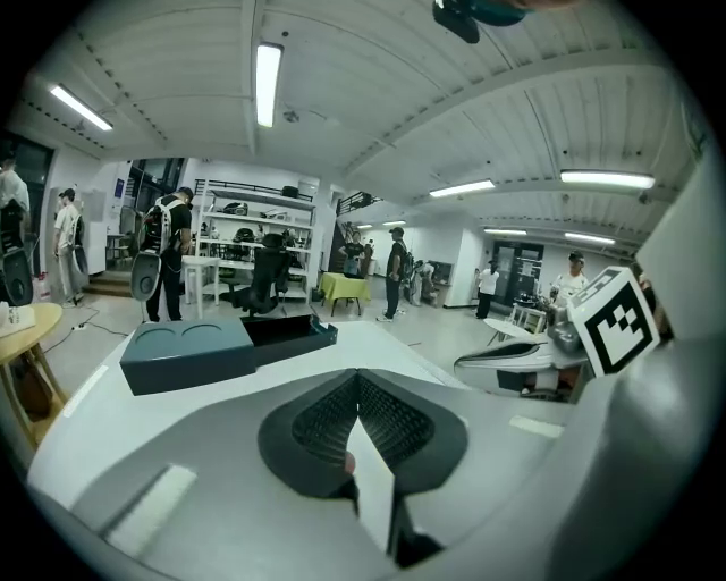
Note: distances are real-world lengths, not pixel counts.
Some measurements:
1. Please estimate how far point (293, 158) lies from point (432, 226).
Around 4.29m.
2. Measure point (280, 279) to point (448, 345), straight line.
Around 2.60m.
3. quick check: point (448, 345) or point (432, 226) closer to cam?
Point (448, 345).
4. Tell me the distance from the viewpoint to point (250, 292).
Around 1.53m.
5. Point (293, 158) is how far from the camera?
Around 2.83m.
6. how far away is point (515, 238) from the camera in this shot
Around 4.83m.
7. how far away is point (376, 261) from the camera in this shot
Around 6.27m.
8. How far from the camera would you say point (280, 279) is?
Around 2.10m.
